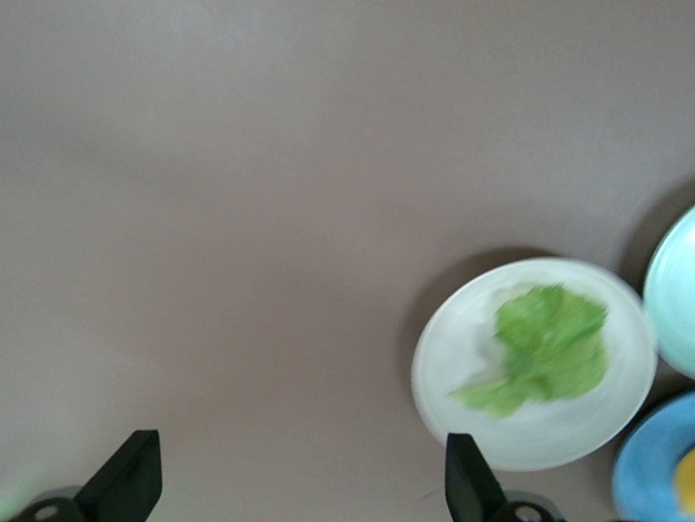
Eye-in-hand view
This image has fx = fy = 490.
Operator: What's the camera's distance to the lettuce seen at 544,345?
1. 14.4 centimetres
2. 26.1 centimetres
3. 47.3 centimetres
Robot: 3
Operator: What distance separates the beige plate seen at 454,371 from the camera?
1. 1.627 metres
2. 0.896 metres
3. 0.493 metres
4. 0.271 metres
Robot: 3
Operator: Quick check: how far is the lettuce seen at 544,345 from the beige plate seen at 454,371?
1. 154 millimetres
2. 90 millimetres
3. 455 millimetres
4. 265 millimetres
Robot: 2
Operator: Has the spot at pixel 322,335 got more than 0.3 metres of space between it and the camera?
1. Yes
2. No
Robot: 1
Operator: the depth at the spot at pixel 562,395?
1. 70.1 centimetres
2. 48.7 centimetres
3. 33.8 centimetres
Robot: 2
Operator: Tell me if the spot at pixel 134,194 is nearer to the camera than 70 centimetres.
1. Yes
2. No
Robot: 1
